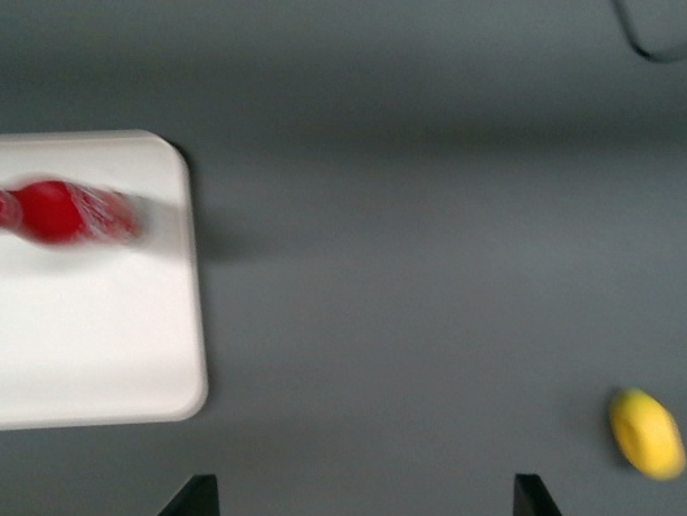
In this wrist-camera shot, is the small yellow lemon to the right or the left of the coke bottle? right
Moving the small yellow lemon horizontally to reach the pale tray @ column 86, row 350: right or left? left
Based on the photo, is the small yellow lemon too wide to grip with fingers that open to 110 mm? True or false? false
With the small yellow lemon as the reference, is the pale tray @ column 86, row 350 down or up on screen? up
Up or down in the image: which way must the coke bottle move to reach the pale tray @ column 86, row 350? down
